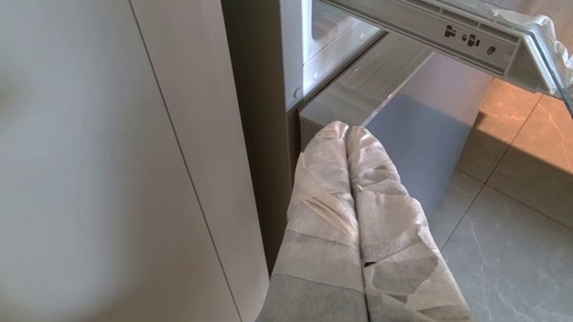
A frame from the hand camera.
Camera-to-point (400, 23) range, in inches? Use a full sentence.
=> Relative to the camera, point (400, 23) sits at a depth of 13.5 in.
Tell me: point (120, 281) or point (183, 28), which is nearer the camera? Use a full sentence.
=> Point (120, 281) and point (183, 28) differ in depth, and the closer of them is point (183, 28).
From the camera, how far is point (554, 80), in inches? Use a full sentence.
=> From where the picture was taken, point (554, 80) is about 11.3 in away.
how far away is point (552, 73) from point (554, 80)
In inches, please. Use a full sentence.
=> A straight line from point (554, 80) to point (552, 73) would be 0.2 in long.
What distance is point (251, 22) from the camera at, in inches? Use a full sentence.
=> In camera coordinates, point (251, 22) has a depth of 12.6 in.
How far from the camera would you say point (552, 73) is, in inches? Use a full sentence.
=> Along the camera's viewing axis, point (552, 73) is 11.2 in out.
